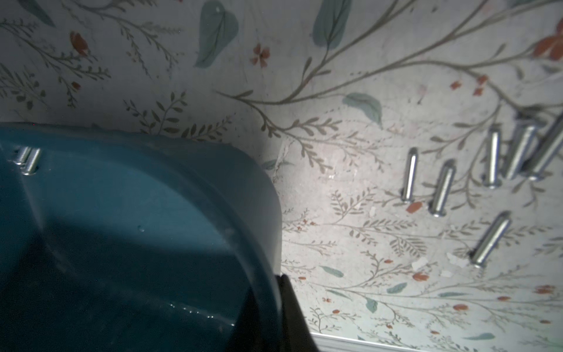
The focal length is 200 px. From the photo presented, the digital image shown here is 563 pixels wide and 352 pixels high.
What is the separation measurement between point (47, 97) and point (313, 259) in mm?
253

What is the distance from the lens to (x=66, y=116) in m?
0.156

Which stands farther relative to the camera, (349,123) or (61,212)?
(61,212)

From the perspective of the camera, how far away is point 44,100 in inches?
5.99

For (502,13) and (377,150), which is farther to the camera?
(377,150)

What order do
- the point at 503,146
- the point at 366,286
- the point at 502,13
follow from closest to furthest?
the point at 502,13 < the point at 503,146 < the point at 366,286

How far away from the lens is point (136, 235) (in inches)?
5.58

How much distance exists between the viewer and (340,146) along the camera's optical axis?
0.123 meters

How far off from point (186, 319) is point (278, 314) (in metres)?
0.124

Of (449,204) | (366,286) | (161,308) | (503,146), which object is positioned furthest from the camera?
(366,286)

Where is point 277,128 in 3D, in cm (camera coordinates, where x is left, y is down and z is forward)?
(-0.3, -2.6, 12.5)

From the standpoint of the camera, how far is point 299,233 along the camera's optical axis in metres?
0.175

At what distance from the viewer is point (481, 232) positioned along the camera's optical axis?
0.136 meters

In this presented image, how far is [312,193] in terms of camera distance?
0.148m

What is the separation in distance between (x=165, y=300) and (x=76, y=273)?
80 mm

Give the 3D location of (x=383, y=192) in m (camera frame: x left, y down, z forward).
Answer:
(-0.075, 0.013, 0.135)

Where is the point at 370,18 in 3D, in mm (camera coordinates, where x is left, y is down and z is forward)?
(-44, -65, 88)

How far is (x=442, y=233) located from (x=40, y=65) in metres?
0.305

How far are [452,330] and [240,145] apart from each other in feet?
0.927

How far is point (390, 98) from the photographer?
4.08 inches

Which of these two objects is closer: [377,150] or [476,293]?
[377,150]

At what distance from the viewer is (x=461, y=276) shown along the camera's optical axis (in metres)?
0.163

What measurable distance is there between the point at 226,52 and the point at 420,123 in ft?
0.365
